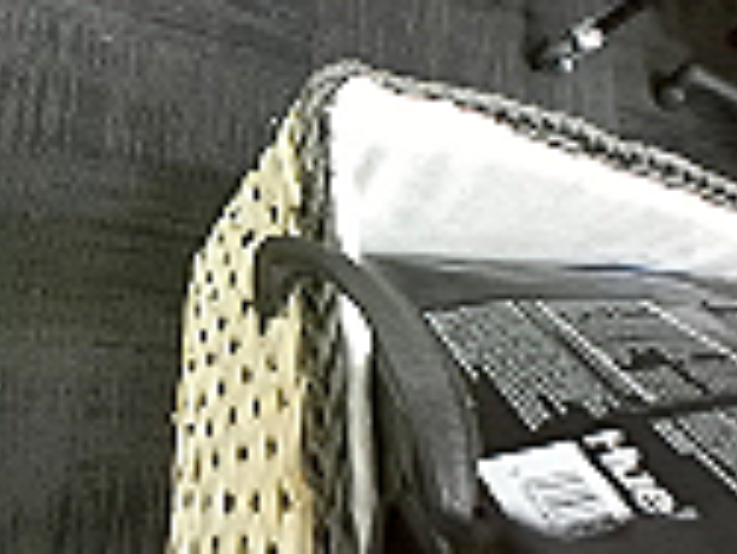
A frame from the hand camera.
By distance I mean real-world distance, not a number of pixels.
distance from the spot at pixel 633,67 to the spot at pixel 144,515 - 1169 mm
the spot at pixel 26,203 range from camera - 493 mm
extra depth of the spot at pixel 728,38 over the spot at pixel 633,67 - 230 mm
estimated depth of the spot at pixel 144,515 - 498 mm
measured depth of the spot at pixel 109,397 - 499 mm
